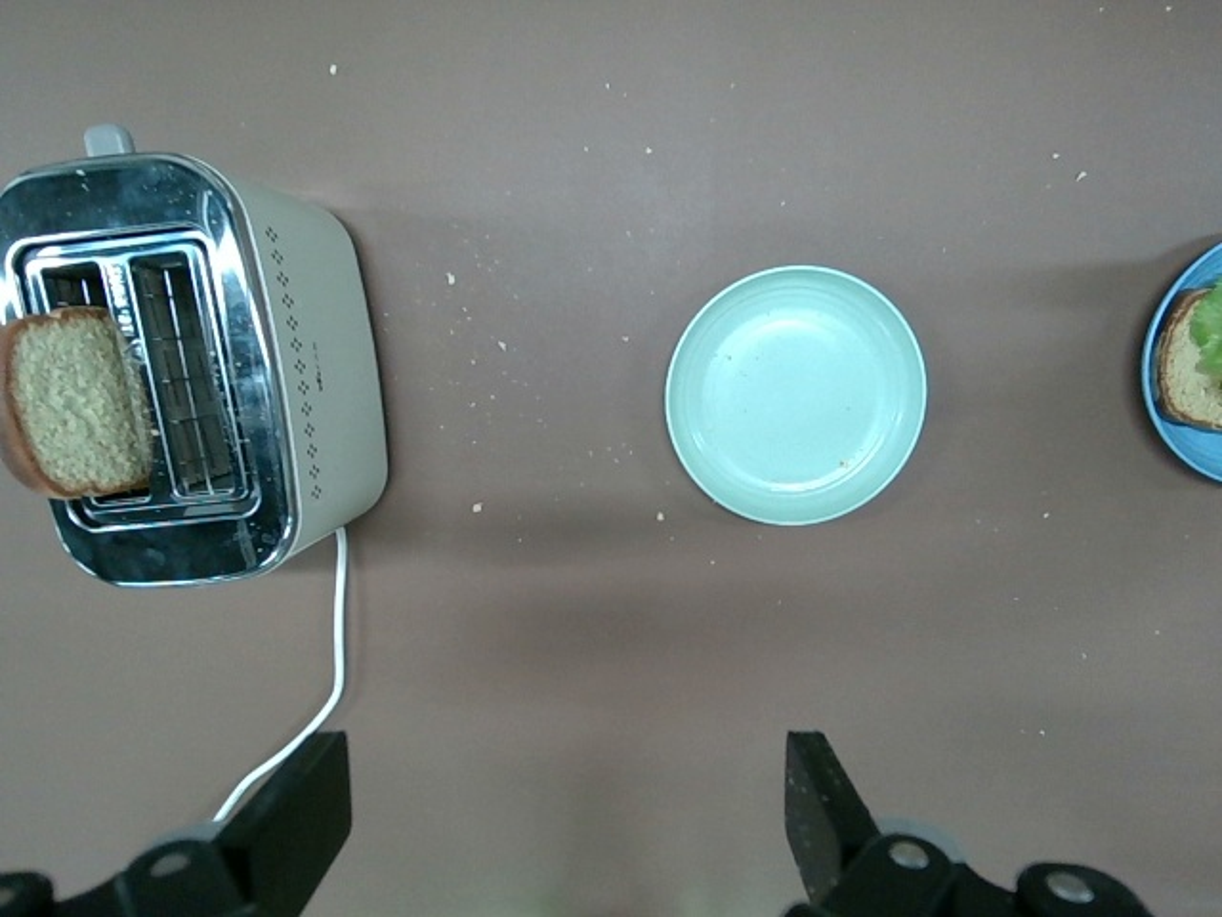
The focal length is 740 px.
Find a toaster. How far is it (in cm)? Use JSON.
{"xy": [226, 277], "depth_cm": 41.0}
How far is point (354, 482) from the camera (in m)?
0.528
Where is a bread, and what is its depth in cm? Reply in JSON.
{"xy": [73, 415], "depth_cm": 40.6}
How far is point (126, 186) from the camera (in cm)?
40.2
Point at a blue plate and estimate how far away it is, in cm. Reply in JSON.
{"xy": [795, 383], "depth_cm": 57.9}
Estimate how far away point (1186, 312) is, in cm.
54.5
